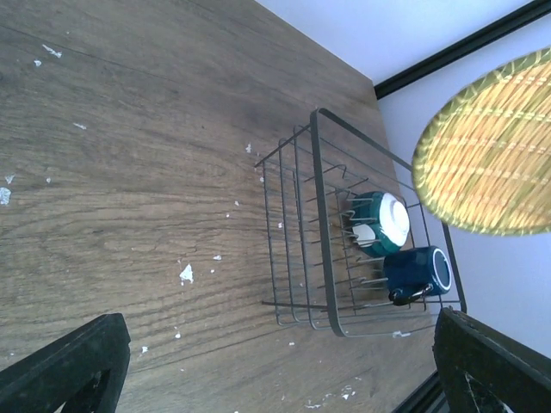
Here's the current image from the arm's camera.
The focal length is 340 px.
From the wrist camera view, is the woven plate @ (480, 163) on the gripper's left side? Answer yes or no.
No

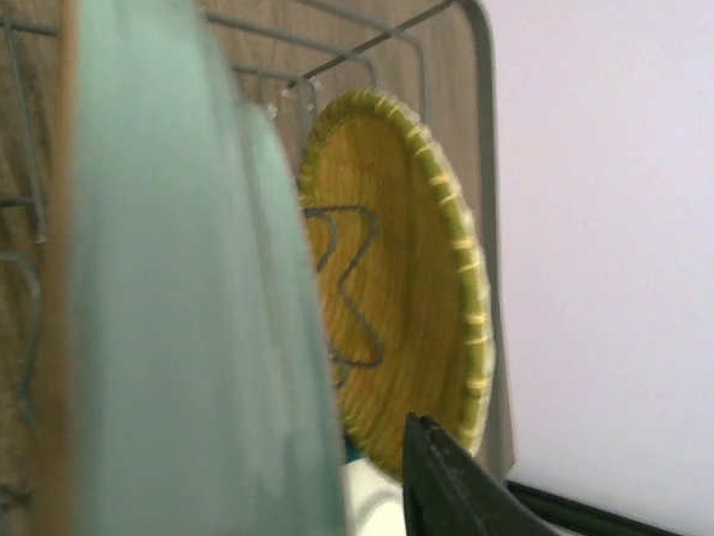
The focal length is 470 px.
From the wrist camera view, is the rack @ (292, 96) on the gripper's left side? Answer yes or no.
Yes

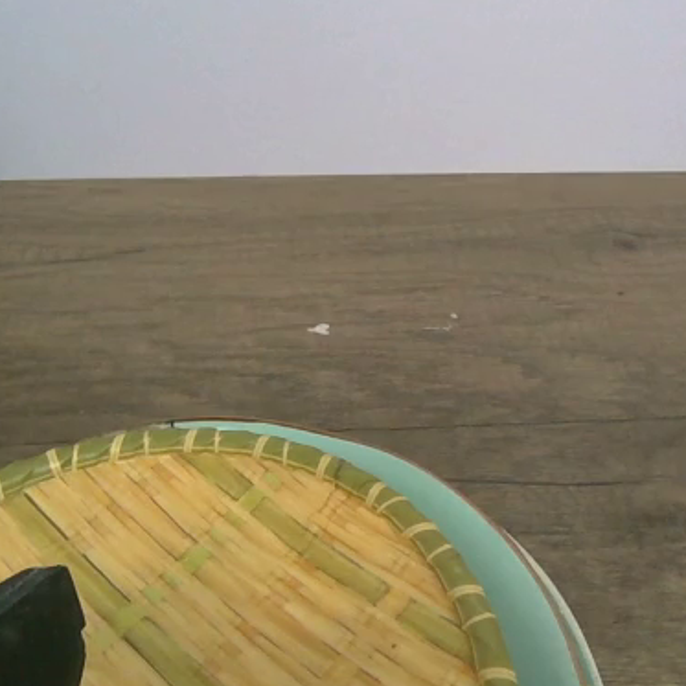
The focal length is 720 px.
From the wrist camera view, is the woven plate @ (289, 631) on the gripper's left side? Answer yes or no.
Yes

